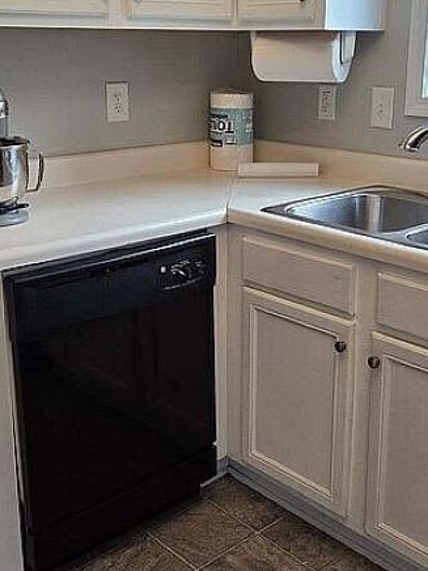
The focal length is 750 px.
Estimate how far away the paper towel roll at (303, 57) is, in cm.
239.8
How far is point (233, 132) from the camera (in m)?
2.625
